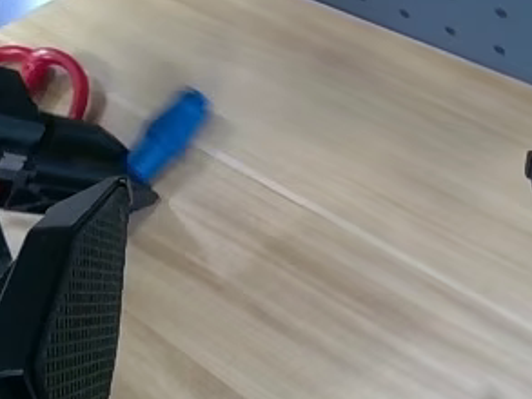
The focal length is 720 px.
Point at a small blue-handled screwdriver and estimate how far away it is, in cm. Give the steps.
Location: (175, 129)
Edge pixels: (152, 119), (184, 151)
Size in the image = √((184 − 152)² + (151 − 119)²) = 45 px
Real size ≈ 2.3 cm
Distance from the camera = focal length × real size ÷ size in the image = 720 × 2.3 ÷ 45 = 36.8 cm
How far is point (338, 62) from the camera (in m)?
0.377
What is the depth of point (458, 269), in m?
0.310
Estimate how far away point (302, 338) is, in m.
0.310
